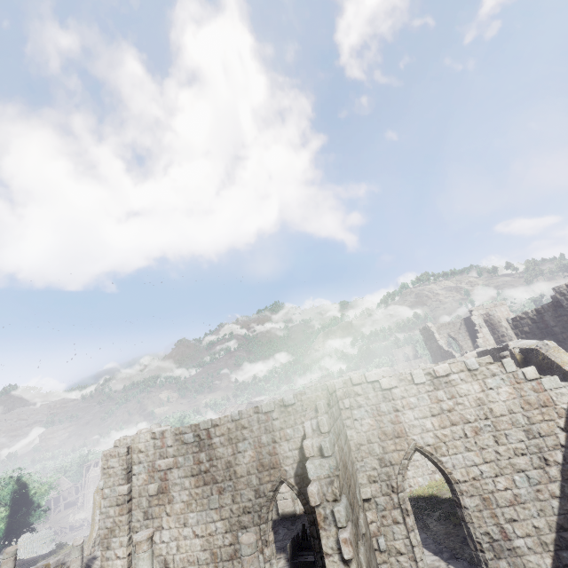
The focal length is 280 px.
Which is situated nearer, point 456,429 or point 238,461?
point 456,429

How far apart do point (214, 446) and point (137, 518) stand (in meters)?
4.27

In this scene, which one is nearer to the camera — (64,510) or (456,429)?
(456,429)

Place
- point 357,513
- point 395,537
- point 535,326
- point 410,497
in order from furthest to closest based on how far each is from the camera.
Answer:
point 535,326 → point 410,497 → point 395,537 → point 357,513

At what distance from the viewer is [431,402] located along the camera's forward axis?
35.0 feet

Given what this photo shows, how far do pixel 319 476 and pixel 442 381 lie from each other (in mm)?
6619

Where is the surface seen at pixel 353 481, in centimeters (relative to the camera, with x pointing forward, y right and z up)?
(905, 222, -629)

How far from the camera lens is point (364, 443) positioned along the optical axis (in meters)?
10.7

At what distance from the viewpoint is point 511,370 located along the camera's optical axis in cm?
1032

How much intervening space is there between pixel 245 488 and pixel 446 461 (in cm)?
764

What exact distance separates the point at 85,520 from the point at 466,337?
259ft

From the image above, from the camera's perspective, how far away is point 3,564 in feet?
43.9

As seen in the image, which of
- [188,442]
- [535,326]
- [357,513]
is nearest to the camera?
[357,513]

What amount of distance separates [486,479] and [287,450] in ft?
22.8

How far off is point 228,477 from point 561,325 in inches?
815

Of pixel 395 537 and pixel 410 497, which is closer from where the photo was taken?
pixel 395 537

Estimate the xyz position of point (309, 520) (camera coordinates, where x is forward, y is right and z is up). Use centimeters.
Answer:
(1043, 93, -869)

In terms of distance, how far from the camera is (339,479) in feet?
22.7

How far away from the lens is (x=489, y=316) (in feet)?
68.7

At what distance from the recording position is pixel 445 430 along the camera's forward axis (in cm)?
1023

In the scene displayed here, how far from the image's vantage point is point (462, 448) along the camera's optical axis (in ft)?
32.7

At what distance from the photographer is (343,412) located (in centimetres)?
1104

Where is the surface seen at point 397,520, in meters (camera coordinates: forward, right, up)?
(9.74, 3.88, -8.11)
